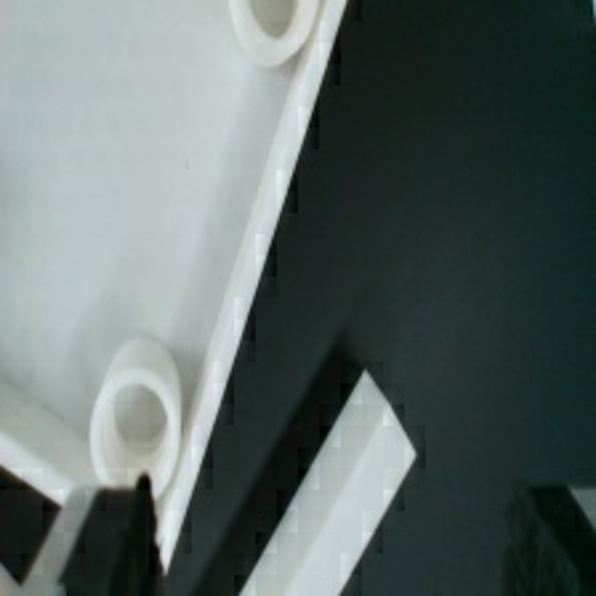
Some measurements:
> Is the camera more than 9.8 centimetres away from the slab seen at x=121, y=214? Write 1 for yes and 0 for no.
1
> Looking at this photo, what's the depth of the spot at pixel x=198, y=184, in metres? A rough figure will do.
0.18 metres
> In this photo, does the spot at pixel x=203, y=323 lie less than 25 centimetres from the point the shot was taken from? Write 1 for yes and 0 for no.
1
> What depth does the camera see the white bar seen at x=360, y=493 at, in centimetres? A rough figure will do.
19 centimetres
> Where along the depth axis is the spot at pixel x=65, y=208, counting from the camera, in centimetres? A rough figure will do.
17 centimetres
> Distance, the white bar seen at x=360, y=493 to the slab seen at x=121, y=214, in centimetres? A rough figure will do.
13 centimetres
